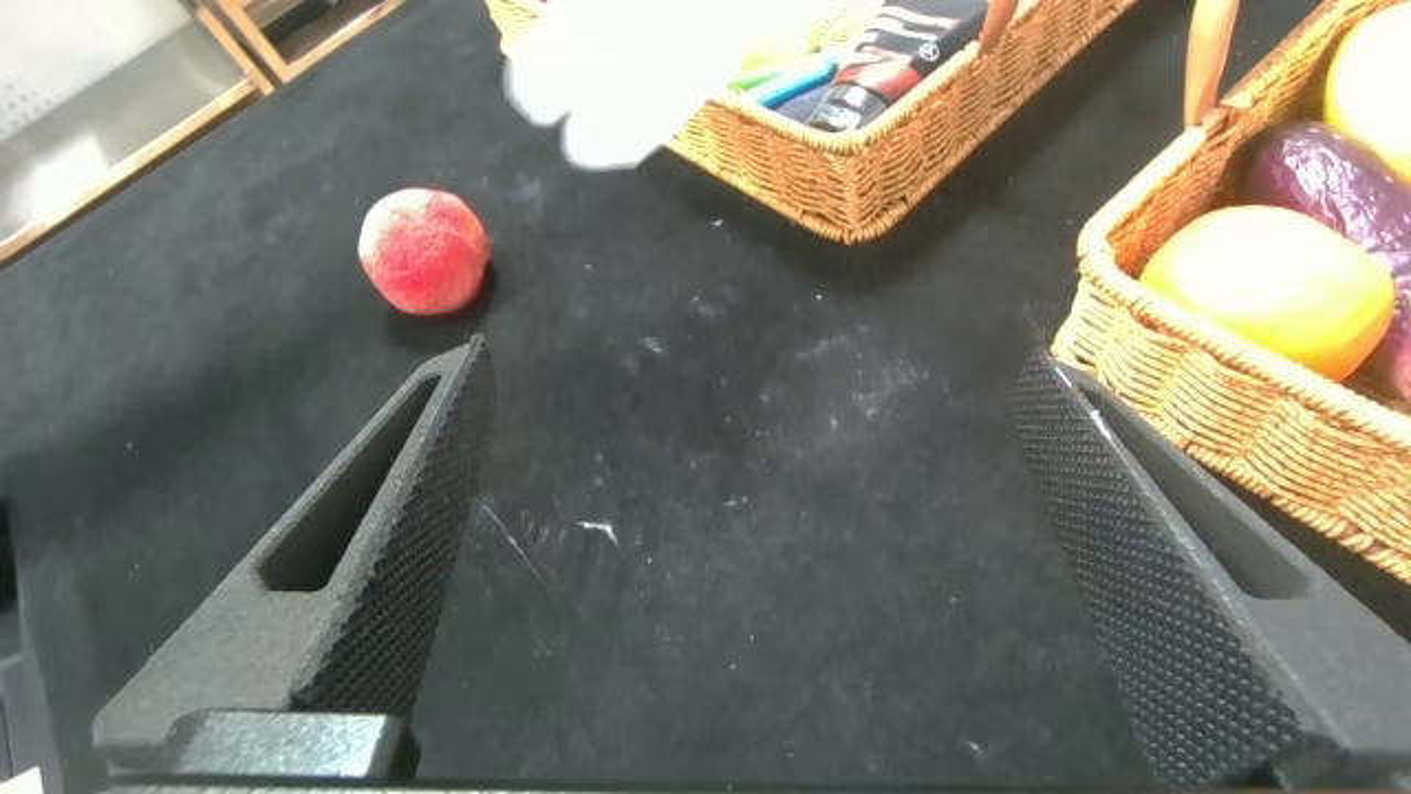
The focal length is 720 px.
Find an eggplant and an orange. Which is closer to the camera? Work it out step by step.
Eggplant: at (1315, 175), depth ~ 28.1 cm
Orange: at (1257, 265), depth ~ 24.0 cm
Comparison: 24.0 < 28.1
Closer to the camera: orange
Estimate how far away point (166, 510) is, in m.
0.407
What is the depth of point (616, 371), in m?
0.378
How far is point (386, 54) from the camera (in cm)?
64.2
